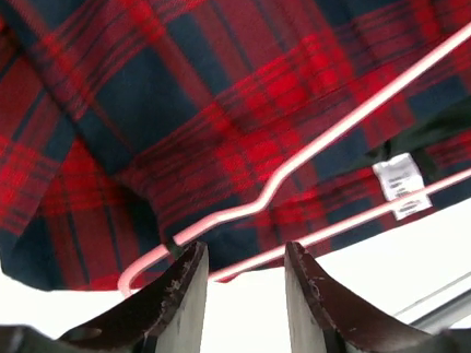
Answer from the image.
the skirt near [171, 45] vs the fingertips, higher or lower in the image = higher
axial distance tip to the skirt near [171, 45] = 118 millimeters
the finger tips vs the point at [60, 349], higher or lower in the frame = higher
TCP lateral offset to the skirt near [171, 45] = 34 millimeters left
